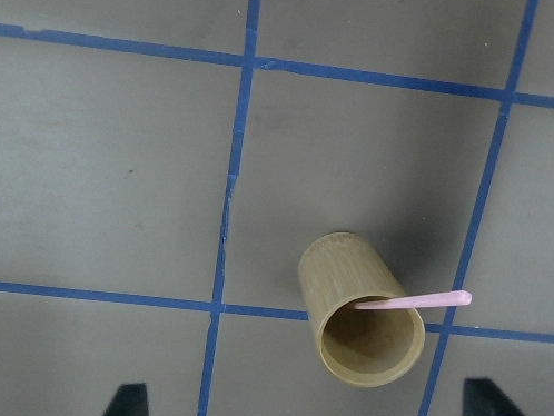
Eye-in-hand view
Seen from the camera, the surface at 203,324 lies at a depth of 20.5 in.
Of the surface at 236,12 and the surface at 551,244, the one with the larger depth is the surface at 551,244.
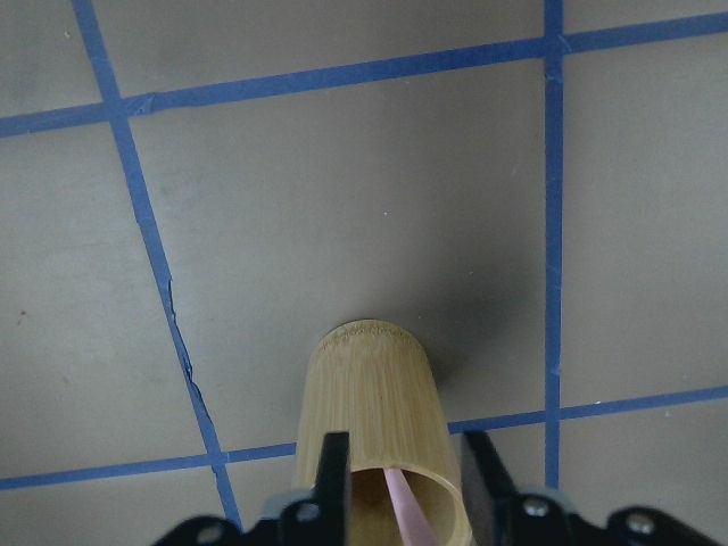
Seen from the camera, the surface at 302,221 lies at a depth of 12.3 in.
